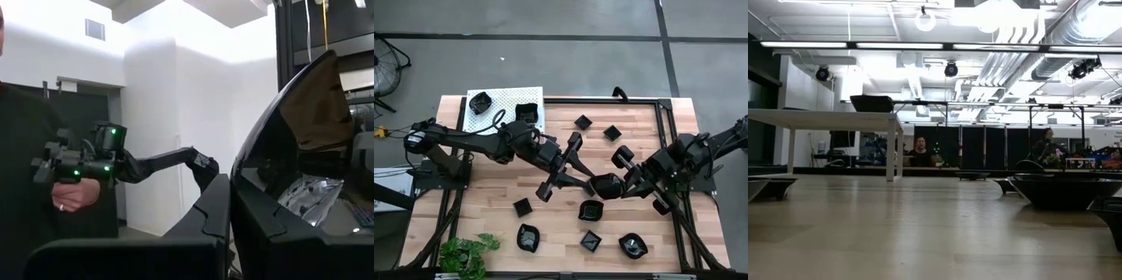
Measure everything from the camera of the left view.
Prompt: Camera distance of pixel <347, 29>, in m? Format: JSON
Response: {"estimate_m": 3.123}

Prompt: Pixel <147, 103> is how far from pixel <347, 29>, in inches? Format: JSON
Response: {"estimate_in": 112.0}

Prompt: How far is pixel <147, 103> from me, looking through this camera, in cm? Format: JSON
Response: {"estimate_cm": 353.6}

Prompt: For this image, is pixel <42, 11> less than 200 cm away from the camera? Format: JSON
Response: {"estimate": false}

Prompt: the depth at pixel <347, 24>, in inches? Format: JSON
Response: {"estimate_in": 122.6}

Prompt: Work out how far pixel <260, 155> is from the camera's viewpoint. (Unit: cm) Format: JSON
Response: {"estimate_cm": 11.0}

